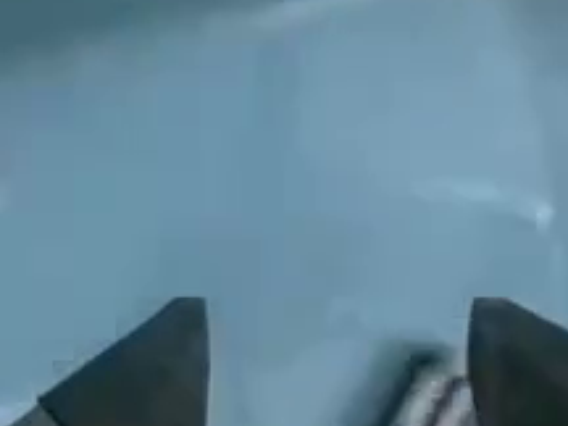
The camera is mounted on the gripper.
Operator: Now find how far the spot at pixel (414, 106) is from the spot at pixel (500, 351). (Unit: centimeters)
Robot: ~8.1 cm
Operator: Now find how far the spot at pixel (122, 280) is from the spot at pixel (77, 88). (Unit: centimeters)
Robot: ~3.4 cm
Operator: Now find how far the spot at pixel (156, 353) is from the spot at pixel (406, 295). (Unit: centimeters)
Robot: ~8.5 cm
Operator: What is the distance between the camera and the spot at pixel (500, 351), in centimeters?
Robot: ~8.9 cm
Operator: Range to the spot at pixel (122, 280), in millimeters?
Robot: ~150 mm
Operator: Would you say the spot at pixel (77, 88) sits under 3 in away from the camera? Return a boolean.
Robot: False
